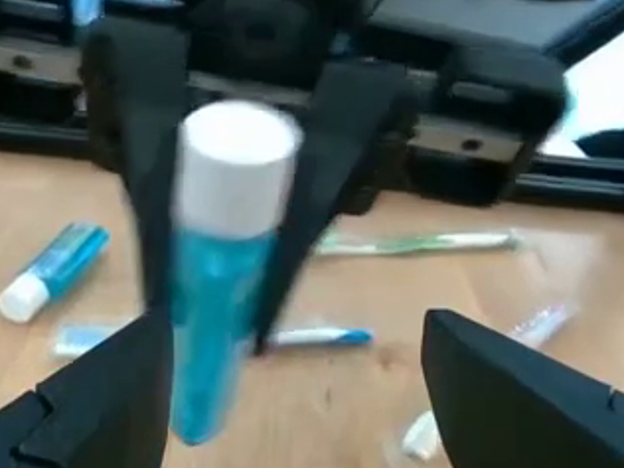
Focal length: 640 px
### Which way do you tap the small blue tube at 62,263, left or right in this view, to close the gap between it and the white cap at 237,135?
right

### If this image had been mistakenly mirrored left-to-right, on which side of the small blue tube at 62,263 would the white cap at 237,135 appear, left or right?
left

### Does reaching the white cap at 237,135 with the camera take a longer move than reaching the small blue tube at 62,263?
no

